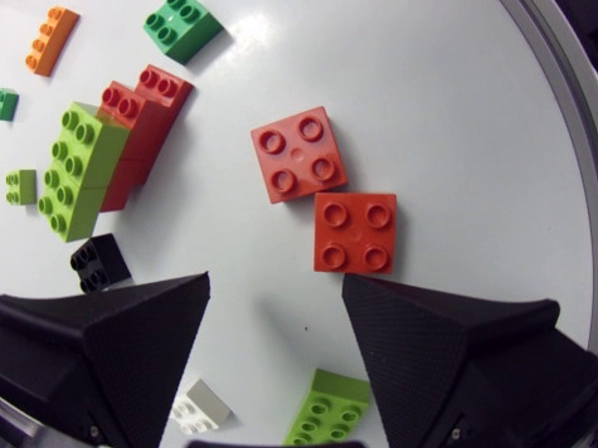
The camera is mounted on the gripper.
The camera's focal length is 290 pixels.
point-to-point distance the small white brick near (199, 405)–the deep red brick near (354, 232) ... 138 mm.
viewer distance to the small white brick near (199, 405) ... 137 mm.
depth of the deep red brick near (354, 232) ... 104 mm.
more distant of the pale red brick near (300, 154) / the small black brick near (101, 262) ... The small black brick.
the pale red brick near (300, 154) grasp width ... 31 mm.
